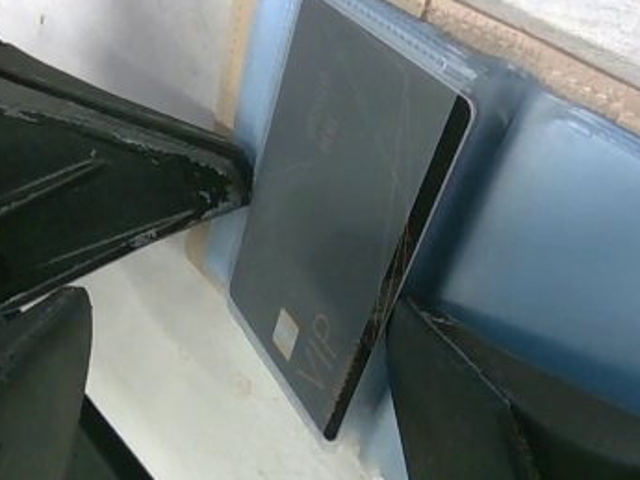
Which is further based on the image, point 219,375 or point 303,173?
point 219,375

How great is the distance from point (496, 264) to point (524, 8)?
4.7 centimetres

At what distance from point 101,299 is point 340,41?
6.58 inches

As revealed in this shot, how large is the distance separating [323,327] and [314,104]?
0.164ft

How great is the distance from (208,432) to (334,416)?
8.0 cm

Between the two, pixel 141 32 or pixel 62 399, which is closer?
pixel 62 399

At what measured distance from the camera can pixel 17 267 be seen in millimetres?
189

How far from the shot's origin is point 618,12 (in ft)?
0.402

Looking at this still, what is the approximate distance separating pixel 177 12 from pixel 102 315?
12.6 cm

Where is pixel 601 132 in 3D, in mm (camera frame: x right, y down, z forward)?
(44, -17, 118)

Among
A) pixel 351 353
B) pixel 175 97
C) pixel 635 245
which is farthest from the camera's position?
pixel 175 97

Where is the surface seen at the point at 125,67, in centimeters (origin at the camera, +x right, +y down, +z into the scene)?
(-6.6, -5.9, 24.1)

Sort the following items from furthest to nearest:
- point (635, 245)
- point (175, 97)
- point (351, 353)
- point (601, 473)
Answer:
point (175, 97)
point (351, 353)
point (635, 245)
point (601, 473)

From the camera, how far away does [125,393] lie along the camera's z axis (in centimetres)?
27.4

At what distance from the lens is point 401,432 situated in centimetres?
13.9

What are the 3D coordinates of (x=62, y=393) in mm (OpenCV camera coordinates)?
(-45, 27, 124)

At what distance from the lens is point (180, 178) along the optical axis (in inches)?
7.05

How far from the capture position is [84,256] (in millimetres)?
186

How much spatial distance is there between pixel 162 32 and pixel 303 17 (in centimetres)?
7.7

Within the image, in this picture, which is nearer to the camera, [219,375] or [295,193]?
[295,193]

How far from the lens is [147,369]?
0.259 m

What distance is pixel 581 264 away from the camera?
12.3cm

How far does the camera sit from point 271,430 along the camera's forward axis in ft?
0.683
